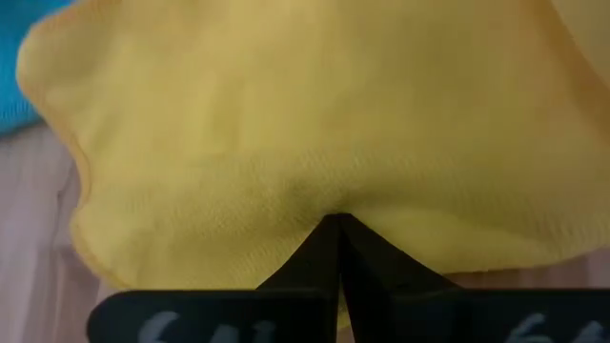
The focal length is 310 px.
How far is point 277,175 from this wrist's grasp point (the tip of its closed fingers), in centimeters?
2.8

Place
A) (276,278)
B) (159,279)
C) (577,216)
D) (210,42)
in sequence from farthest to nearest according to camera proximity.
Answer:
1. (210,42)
2. (159,279)
3. (577,216)
4. (276,278)

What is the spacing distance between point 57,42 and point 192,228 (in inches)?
4.39

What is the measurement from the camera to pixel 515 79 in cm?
10.7

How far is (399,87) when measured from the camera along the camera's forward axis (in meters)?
0.116

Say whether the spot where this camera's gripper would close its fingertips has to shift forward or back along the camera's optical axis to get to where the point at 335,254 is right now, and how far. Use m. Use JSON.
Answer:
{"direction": "back", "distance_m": 0.036}

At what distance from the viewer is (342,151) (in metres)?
0.112

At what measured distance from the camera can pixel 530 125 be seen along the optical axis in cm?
10.3

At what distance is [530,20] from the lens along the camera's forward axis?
10.8 centimetres

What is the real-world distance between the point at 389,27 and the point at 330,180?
0.064m

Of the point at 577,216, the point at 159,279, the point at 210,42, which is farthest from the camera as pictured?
the point at 210,42

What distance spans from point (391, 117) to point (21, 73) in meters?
0.164

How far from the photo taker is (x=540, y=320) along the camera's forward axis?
35 mm

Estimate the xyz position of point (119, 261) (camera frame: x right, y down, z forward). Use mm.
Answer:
(-71, 33, 116)

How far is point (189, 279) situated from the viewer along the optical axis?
115 millimetres

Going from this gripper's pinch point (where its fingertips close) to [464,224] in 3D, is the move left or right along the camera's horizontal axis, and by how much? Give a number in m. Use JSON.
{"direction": "right", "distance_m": 0.044}

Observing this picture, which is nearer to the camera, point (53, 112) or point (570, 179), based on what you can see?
point (570, 179)

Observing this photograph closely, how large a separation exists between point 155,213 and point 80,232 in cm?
3.2

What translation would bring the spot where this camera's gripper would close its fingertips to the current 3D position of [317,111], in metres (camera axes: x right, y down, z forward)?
(-0.006, -0.043, 0.009)

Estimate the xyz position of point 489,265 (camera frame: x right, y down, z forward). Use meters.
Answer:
(0.060, 0.030, 0.102)

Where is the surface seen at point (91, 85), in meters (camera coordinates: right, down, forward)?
(-0.100, -0.041, 0.141)

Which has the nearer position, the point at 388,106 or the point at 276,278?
the point at 276,278

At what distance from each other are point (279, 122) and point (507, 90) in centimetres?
8.3

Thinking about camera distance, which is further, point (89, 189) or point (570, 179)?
point (89, 189)

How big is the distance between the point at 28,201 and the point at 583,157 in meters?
0.222

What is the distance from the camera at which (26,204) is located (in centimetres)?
14.2

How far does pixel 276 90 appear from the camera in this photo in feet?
0.410
